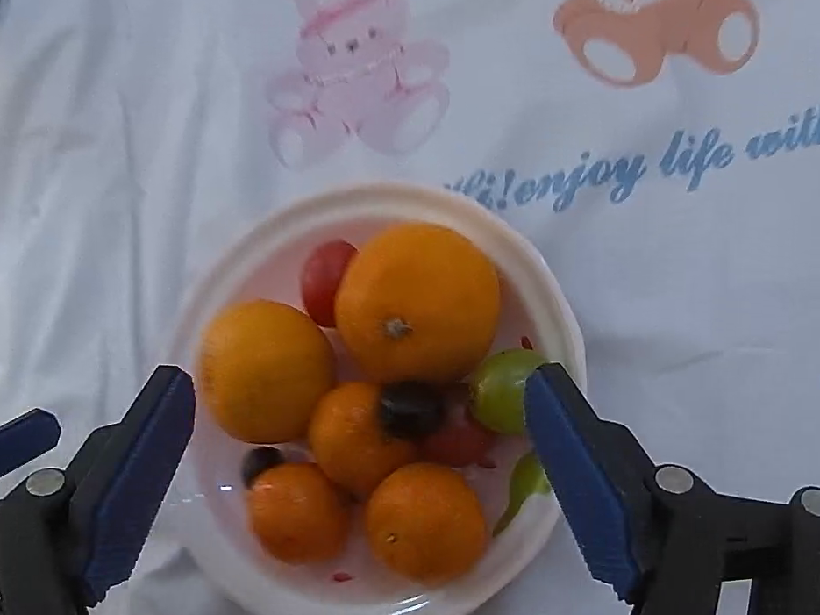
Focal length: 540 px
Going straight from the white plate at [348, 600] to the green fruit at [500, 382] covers 10.9 cm.
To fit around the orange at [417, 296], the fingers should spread 6.0 cm.
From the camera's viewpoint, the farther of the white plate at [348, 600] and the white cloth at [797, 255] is the white plate.
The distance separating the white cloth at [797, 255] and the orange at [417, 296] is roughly 14.8 cm.
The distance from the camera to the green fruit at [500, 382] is 16.8 cm.
